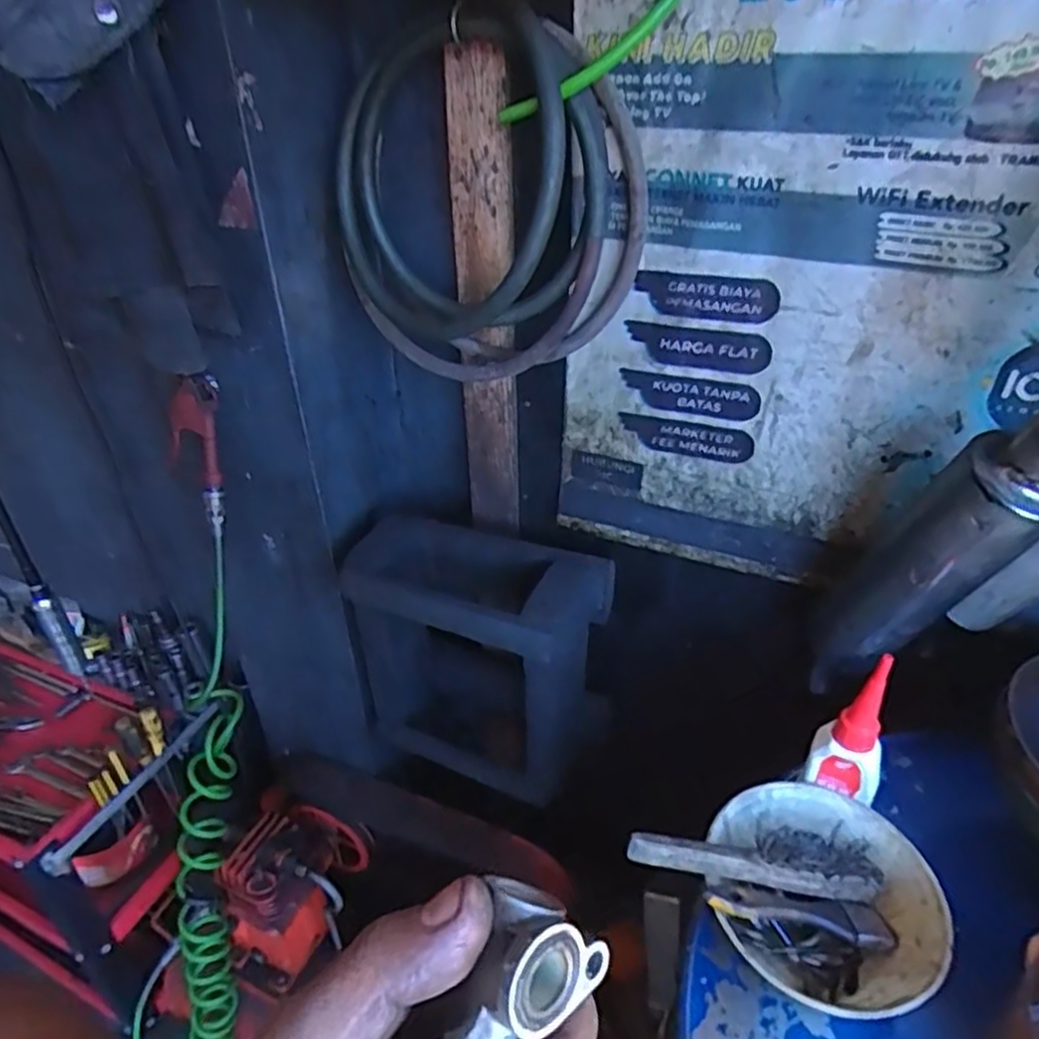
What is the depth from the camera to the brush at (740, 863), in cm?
49.0
